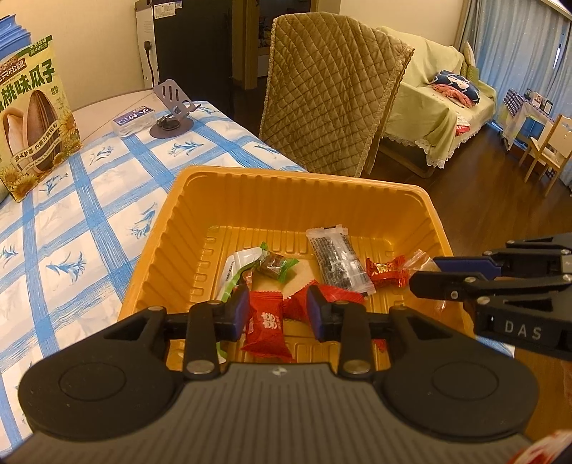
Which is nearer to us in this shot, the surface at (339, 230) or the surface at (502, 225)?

the surface at (339, 230)

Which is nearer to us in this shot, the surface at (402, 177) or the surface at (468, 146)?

the surface at (402, 177)

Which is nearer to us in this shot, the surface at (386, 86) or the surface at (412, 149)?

the surface at (386, 86)

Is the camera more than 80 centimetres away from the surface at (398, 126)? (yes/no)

yes

